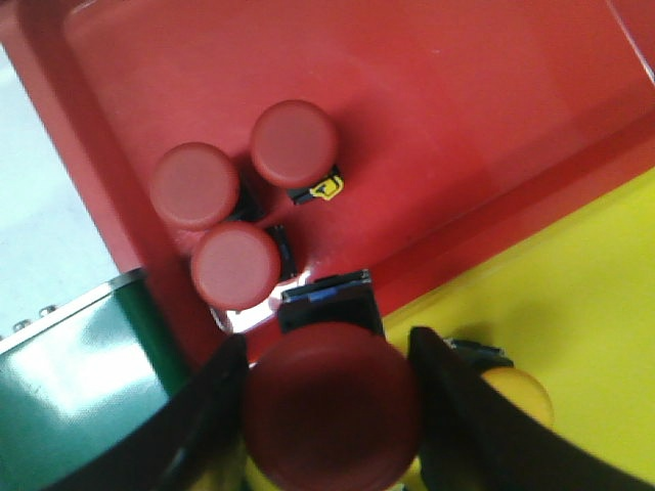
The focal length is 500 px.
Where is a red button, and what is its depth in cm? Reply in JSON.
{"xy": [334, 403], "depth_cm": 9.3}
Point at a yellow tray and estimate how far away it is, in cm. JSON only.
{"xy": [583, 327], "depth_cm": 28.7}
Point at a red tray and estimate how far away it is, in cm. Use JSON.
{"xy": [461, 114], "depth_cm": 29.1}
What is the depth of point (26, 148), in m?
0.300
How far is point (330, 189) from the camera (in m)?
0.255
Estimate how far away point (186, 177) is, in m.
0.217
